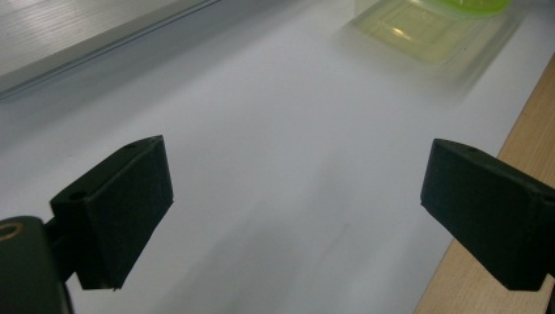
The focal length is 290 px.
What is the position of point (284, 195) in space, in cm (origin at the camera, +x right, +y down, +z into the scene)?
(0.4, 2.1, 15.4)

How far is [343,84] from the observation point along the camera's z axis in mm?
208

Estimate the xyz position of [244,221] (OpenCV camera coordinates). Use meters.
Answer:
(-0.017, 0.033, 0.144)

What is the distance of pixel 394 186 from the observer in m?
0.162

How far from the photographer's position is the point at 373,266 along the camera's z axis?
136mm

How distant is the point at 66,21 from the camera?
20.5 cm

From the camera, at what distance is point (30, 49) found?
0.187m

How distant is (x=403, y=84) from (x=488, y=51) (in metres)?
0.099

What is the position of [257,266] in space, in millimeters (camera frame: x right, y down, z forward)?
(-10, 51, 132)

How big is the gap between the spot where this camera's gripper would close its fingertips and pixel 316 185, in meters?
0.051

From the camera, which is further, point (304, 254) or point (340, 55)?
point (340, 55)

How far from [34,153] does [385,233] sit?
0.197 metres

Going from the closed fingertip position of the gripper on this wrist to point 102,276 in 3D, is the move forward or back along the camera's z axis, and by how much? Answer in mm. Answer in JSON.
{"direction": "back", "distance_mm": 44}

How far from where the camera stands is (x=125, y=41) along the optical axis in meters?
0.213

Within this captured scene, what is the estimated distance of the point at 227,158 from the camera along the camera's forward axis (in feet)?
0.542

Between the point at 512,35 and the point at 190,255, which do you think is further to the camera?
the point at 512,35

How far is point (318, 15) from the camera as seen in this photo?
25.6cm

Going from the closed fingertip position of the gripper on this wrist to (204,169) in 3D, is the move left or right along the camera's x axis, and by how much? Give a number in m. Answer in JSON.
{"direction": "left", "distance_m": 0.051}

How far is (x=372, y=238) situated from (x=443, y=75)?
0.506 feet

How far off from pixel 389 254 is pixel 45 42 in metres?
0.253

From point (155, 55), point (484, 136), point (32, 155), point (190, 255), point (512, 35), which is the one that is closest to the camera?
point (190, 255)

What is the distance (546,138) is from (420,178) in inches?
4.14

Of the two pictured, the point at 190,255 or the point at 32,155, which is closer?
the point at 190,255

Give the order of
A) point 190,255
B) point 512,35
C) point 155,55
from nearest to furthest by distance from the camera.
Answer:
1. point 190,255
2. point 155,55
3. point 512,35

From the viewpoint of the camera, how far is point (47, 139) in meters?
0.165

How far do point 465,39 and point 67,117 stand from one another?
12.44 inches

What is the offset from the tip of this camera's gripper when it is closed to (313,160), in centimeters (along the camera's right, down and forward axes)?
(1.1, 0.0, 5.7)
